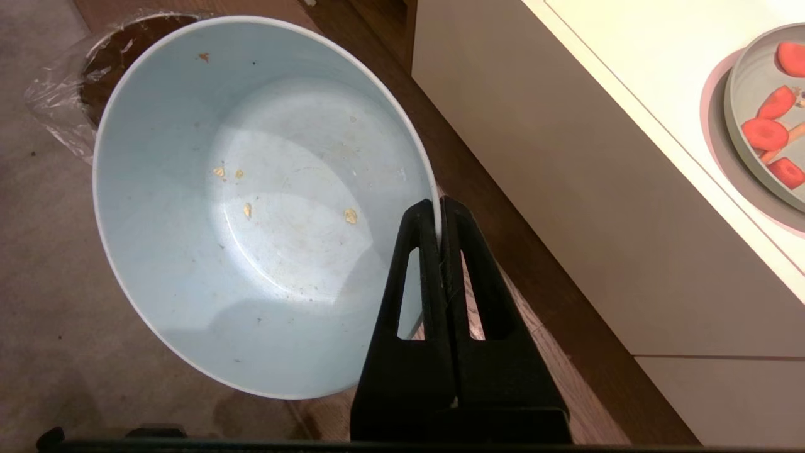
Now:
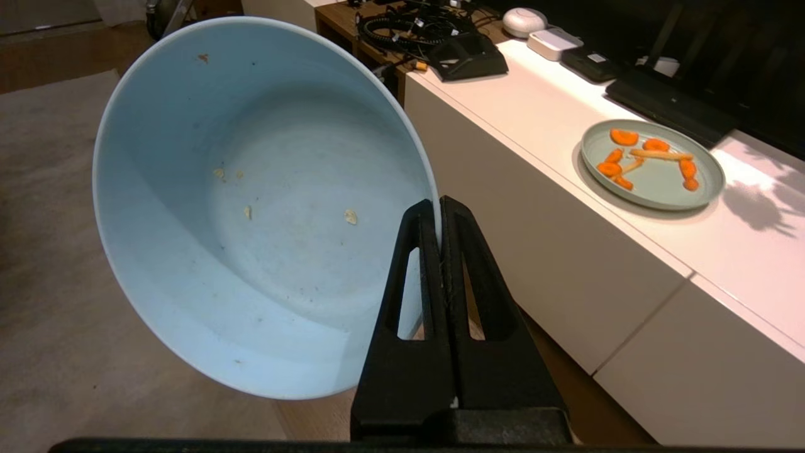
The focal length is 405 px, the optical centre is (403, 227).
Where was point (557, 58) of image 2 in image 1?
out of view
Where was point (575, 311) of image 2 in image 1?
[635, 300]
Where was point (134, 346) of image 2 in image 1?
[96, 288]
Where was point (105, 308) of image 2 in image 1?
[52, 239]
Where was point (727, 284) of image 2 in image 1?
out of view
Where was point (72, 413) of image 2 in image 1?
[41, 366]
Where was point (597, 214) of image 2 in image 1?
[729, 226]
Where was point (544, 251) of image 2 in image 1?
[614, 230]
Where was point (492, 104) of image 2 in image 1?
out of view
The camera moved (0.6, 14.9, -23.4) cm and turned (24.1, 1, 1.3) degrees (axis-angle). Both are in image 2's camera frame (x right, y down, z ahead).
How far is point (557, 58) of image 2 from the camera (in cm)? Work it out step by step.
Same point in image 1: out of view, so can't triangulate
Estimated depth ≈ 83.1 cm
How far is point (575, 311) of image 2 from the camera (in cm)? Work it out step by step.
Same point in image 1: (635, 300)
Lens distortion: small
Without the rotation = (635, 300) rotated by (-24.1, -1, -1.3) degrees = (672, 494)
Disparity in y = 494 - 311 = 183 px
Pixels from centre = 494 - 227 = 267 px
Depth = (focal length · move down - pixels from centre · move ahead) / disparity = (405 · 14.9 - 267 · (-23.4)) / 183 = (6034.5 - (-6247.8)) / 183 = 12282.3 / 183 = 67.1 cm
